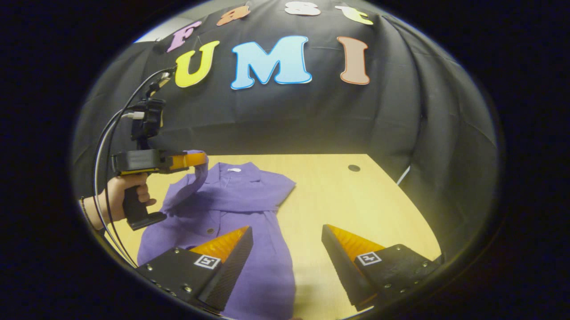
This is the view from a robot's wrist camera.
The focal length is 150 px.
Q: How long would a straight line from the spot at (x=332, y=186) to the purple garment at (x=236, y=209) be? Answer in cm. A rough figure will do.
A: 30cm or so.
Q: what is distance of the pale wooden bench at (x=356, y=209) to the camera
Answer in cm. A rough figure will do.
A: Somewhere near 33cm.
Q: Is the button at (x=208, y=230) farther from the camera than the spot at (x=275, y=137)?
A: No.
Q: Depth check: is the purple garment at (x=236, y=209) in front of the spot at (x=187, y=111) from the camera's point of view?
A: Yes.
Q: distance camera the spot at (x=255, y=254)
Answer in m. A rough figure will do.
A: That's 0.22m.
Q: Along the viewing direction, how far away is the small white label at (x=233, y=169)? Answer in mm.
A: Around 516mm.
